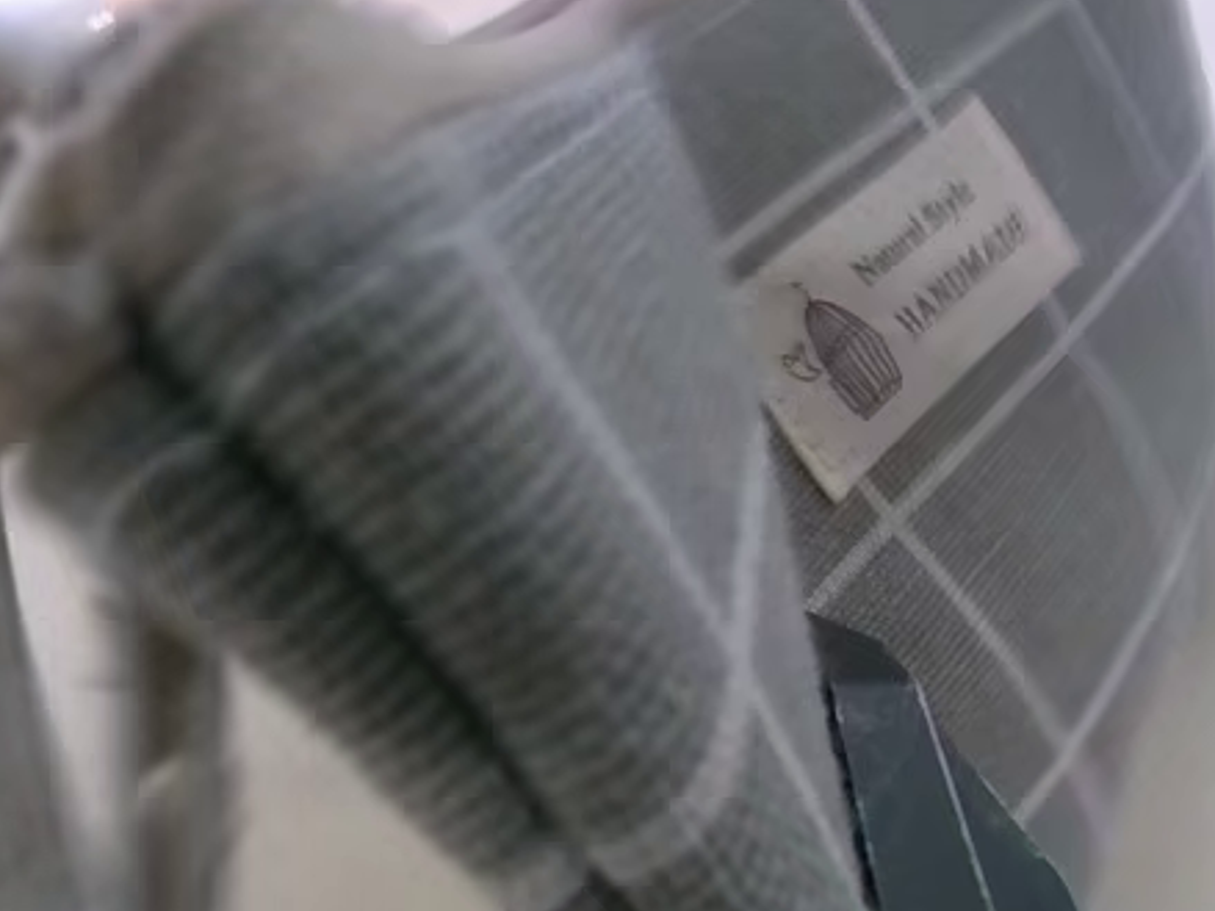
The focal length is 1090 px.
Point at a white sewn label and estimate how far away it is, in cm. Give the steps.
Location: (875, 311)
Endpoints: (835, 212), (963, 372)
Apparent size = √((963 − 835)² + (372 − 212)²) = 205 px
Real size ≈ 2.2 cm
Depth = focal length × real size ÷ apparent size = 1090 × 2.2 ÷ 205 = 11.7 cm
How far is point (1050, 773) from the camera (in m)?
0.123
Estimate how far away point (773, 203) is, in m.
0.106
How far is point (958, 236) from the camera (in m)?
0.120
